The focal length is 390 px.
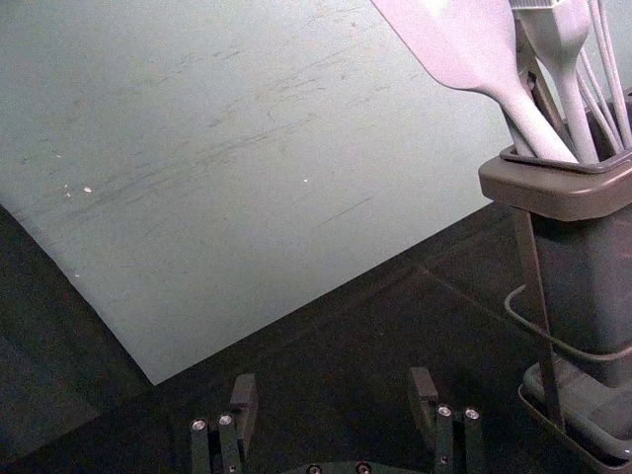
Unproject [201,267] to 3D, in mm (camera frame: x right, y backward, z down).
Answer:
(-202, -678, 63)

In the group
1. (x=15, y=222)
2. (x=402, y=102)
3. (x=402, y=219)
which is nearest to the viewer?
(x=15, y=222)

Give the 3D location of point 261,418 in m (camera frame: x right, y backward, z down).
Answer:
(-0.045, -0.311, 0.150)

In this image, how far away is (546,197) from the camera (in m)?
0.139

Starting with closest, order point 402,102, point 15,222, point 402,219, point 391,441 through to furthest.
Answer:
point 391,441, point 15,222, point 402,102, point 402,219

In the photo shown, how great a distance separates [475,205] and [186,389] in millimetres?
683

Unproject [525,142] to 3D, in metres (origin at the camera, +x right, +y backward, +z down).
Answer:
(0.086, -0.159, -0.036)

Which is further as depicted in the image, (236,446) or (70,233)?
(70,233)

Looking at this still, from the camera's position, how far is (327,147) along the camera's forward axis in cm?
69.0

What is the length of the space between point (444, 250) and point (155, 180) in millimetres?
451

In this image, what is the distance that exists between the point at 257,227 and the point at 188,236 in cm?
11.8

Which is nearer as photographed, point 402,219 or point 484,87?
point 484,87

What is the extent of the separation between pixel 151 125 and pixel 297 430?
493 mm

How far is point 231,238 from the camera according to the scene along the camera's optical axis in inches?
26.80

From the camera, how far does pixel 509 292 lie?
33.3 cm

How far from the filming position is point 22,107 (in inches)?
20.93

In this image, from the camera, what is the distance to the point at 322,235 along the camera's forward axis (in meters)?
0.736

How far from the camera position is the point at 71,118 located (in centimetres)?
55.4

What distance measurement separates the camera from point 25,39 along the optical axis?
512mm

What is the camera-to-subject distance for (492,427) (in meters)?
0.238

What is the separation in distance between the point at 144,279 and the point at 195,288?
0.084m

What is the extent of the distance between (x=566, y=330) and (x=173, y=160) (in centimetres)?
57.7

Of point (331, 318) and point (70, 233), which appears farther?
point (70, 233)
